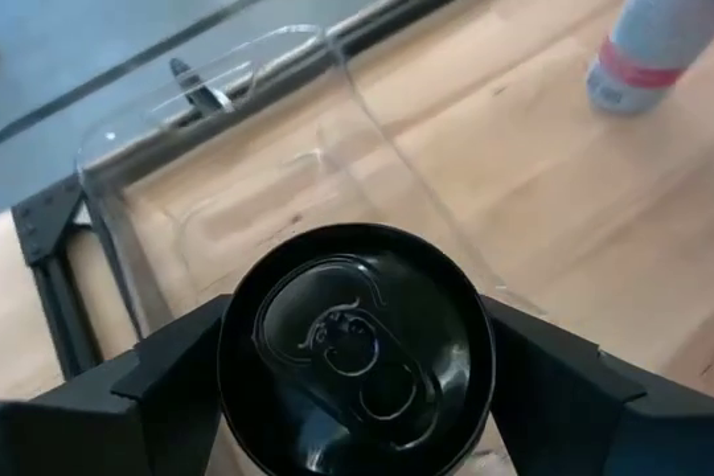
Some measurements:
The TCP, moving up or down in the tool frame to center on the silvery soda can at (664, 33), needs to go three inches up.
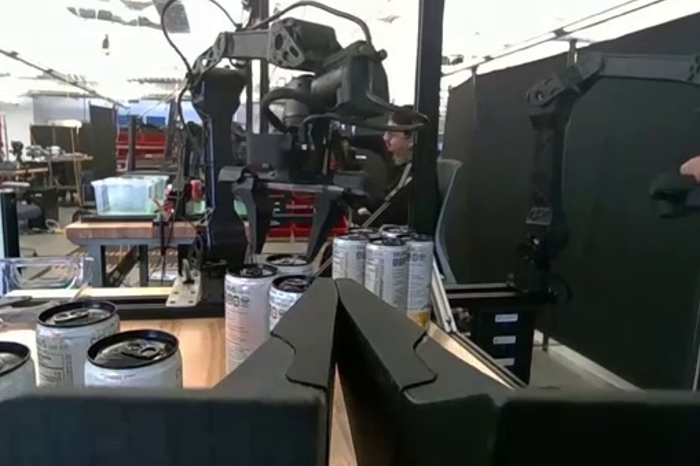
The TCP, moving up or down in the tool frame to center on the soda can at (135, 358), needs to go five inches down.
